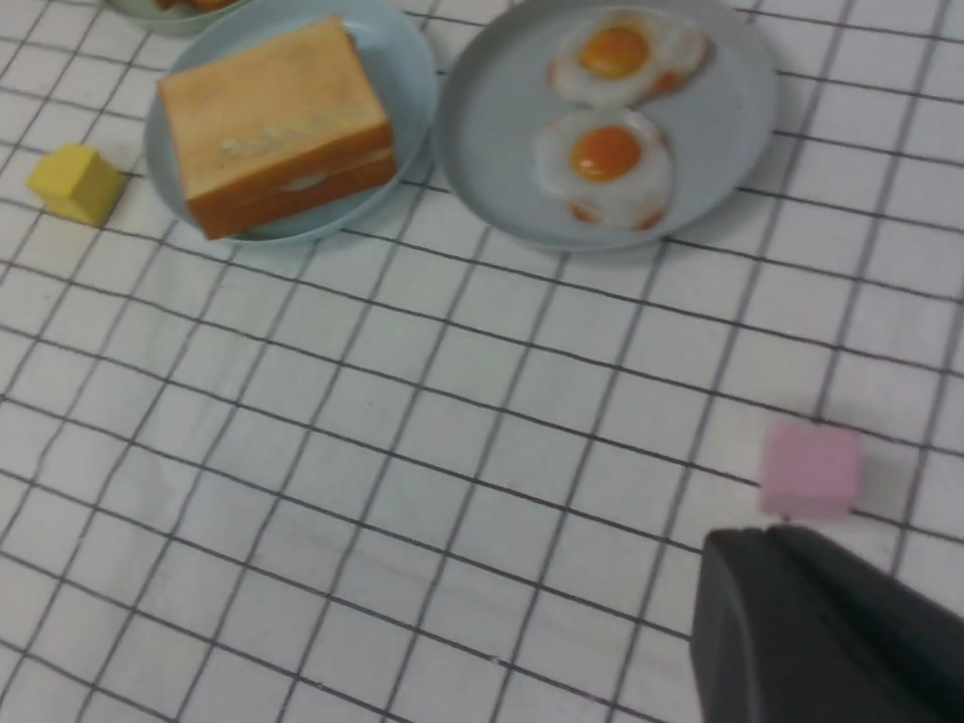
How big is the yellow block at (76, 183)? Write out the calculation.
True size ≈ 4.8 cm
Endpoints: (59, 215), (95, 150)
Size in pixels = √((95 − 59)² + (215 − 150)²) = 74 px
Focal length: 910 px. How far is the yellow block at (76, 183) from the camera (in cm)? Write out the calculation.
Depth = focal length × true size / size in pixels = 910 × 4.8 / 74 = 59.0 cm
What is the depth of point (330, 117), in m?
0.501
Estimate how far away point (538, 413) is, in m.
0.468
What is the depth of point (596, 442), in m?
0.455
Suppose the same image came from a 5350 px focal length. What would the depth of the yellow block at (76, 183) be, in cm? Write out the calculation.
Depth = focal length × true size / size in pixels = 5350 × 4.8 / 74 = 347.0 cm
